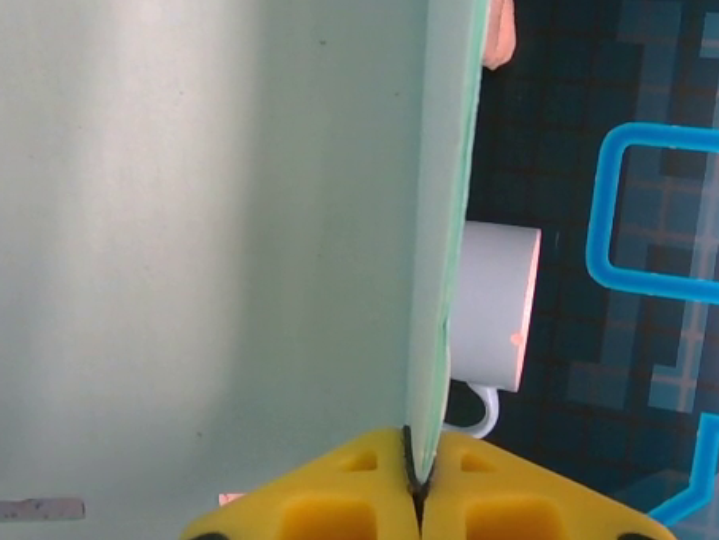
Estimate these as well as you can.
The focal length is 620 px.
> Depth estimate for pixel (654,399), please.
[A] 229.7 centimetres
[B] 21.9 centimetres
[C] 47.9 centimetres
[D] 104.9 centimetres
[C] 47.9 centimetres
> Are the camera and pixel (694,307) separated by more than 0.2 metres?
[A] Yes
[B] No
[A] Yes
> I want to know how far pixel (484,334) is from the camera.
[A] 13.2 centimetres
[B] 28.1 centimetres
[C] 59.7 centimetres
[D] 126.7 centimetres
[B] 28.1 centimetres
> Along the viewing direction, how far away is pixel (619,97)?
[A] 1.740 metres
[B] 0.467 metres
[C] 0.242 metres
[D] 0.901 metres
[B] 0.467 metres
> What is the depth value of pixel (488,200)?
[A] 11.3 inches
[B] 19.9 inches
[B] 19.9 inches
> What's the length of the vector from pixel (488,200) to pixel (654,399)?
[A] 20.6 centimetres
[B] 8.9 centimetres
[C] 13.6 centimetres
[A] 20.6 centimetres
